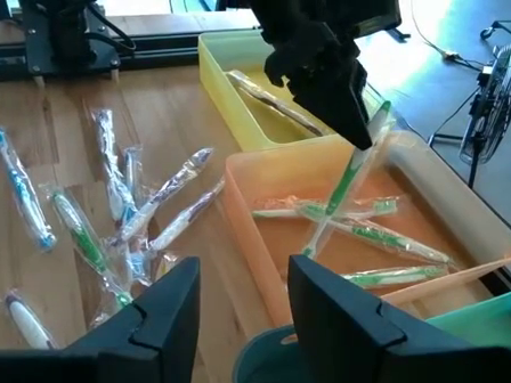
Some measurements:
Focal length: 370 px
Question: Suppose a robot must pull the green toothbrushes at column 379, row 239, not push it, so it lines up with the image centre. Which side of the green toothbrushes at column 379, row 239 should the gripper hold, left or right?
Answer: Left.

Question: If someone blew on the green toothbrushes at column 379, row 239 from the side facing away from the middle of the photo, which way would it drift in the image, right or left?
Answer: Left.

